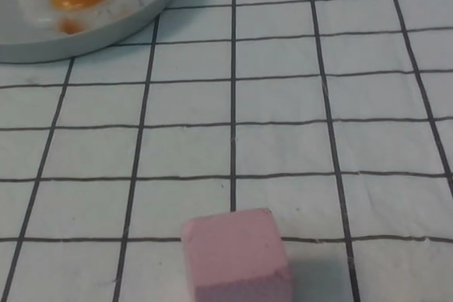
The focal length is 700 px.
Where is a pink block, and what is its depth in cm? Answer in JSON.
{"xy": [233, 245], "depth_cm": 25.6}
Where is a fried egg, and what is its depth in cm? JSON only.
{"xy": [71, 6], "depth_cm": 45.5}
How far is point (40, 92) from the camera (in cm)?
40.8
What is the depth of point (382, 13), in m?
0.416
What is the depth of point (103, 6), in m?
0.452
